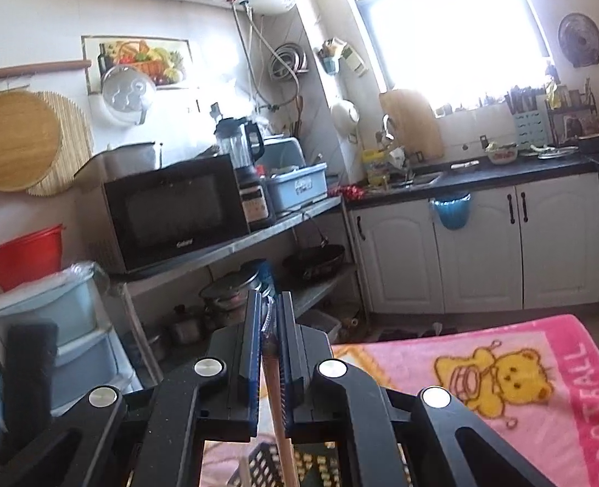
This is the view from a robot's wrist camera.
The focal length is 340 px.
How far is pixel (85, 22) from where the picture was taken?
Approximately 38.9 inches.
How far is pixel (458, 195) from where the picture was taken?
Approximately 52.9 inches.
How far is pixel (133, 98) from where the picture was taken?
Approximately 44.8 inches.
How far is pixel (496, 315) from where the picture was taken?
Approximately 55.4 inches.
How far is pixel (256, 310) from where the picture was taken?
Approximately 4.3 inches.
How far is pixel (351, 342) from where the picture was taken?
Approximately 59.5 inches.
